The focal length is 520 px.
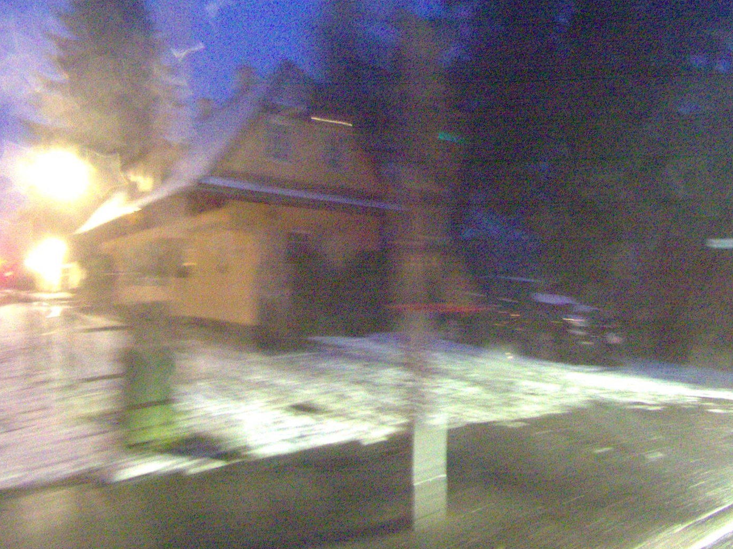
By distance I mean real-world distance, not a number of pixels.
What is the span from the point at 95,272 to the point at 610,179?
2667 cm

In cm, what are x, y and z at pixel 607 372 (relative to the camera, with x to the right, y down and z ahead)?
(415, 163, 912)

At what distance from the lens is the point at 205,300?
17.1 metres

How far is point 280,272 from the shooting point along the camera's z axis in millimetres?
14611

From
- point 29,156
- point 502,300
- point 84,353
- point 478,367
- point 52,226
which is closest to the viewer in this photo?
point 84,353

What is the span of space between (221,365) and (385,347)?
3.46 metres

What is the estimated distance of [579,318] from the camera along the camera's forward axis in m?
10.1

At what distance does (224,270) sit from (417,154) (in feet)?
43.2

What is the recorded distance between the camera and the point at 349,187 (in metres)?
16.2

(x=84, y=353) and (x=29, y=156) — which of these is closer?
(x=84, y=353)

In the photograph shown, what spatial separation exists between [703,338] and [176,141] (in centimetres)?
1107

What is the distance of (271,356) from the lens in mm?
9973

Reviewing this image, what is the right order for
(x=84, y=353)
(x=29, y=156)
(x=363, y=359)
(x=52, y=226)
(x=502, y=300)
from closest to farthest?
(x=84, y=353), (x=363, y=359), (x=502, y=300), (x=29, y=156), (x=52, y=226)

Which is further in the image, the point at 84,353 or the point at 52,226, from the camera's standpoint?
the point at 52,226

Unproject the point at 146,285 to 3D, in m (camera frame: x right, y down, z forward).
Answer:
(-8.45, 0.41, 19.80)

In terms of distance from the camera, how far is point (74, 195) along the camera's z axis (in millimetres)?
39863

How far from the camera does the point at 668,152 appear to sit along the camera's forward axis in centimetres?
1214

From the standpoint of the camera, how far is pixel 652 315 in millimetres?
11699

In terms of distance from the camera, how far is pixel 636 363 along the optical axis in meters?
10.3

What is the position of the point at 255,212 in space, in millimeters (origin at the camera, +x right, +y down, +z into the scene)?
(-3030, -1622, 14183)

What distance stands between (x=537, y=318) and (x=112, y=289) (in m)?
24.3

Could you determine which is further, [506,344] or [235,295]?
[235,295]

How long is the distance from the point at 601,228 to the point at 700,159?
11.3 ft
